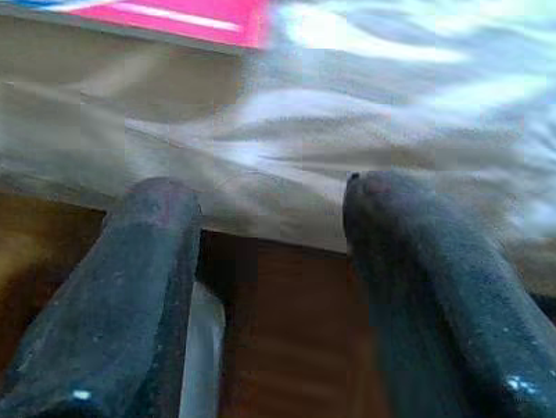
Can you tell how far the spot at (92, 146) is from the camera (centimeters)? Somewhere near 27.3 centimeters.
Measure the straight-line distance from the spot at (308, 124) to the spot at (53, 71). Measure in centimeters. Roughly 12.5 centimeters.
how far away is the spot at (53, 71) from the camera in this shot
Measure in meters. It's roughly 0.255 meters from the lens.
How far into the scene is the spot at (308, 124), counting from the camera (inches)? 10.7 inches, roughly.
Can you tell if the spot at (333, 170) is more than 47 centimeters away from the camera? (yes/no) No.
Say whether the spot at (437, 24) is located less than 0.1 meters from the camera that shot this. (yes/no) No.
